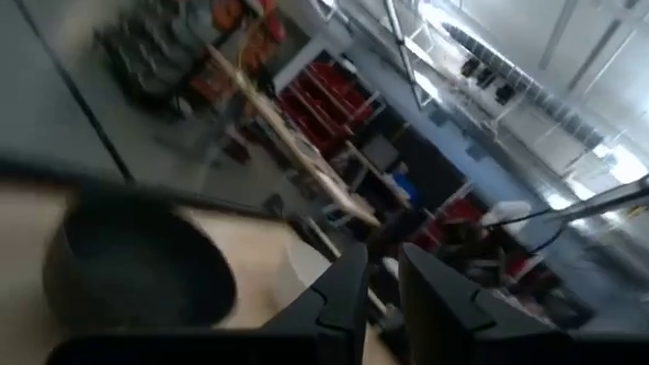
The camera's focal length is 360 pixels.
Operator: Shift the hand to face the black bowl at 133,263: how much over and up or down? Round it.
Robot: Left 21 centimeters and down 11 centimeters
Operator: How far must the jaws travel forward to reach the level of the black bowl at 133,263? Round it.
Robot: 18 centimeters
